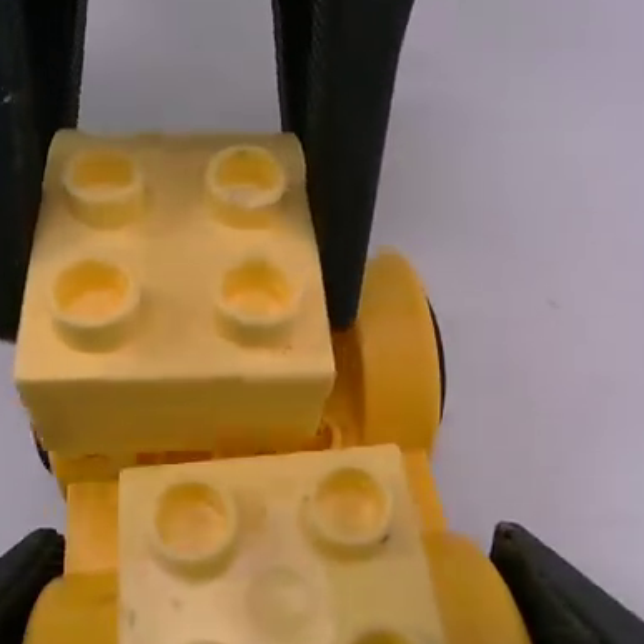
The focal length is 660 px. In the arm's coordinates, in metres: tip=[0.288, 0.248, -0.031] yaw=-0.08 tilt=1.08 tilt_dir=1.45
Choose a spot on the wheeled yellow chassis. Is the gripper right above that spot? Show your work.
Wheeled yellow chassis: at (481, 626)
Spot straight below the gripper: (276, 564)
Error right in the picture ≈ 0.020 m
Error up in the picture ≈ -0.013 m
Picture right, in the arm's axes = (cos(yaw), sin(yaw)) = (cos(-0.08), sin(-0.08)) = (0.997, -0.080)
Picture up, in the arm's axes = (-sin(yaw), cos(yaw)) = (0.080, 0.997)
Move = error right · picture right + error up · picture up = 0.020 · (0.997, -0.080) + (-0.013) · (0.080, 0.997) = (0.019, -0.015) m
New position = tip + move = (0.288, 0.248) + (0.019, -0.015) = (0.307, 0.233) m
Distance to move = √(0.019² + (-0.015)²) = 0.024 m
Lined up (within 0.02 m)? 0.024 ≥ 0.02, so no
